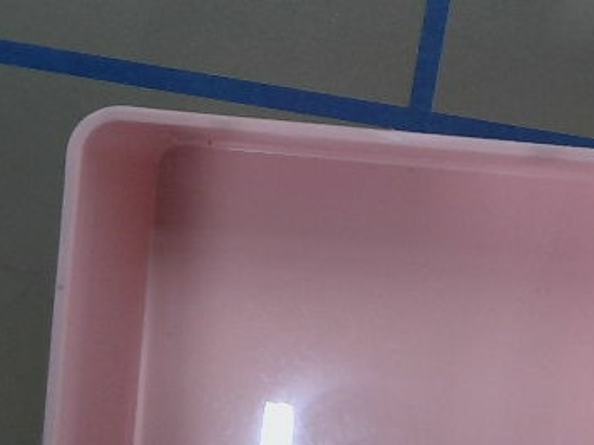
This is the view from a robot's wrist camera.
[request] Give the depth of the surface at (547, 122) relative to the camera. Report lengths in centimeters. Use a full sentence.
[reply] Along the camera's viewing axis, the surface at (547, 122) is 33.4 centimeters out.
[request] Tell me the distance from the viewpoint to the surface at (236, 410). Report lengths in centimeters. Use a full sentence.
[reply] The distance between the lens and the surface at (236, 410) is 33.8 centimeters.
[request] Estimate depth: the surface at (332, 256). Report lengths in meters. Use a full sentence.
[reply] The surface at (332, 256) has a depth from the camera of 0.336 meters.
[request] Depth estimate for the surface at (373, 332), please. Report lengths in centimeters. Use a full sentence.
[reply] The surface at (373, 332) is at a depth of 33.8 centimeters.
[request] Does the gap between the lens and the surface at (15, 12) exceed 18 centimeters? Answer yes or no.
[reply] yes
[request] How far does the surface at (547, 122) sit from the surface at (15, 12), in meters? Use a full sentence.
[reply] A straight line from the surface at (15, 12) to the surface at (547, 122) would be 0.234 meters long.
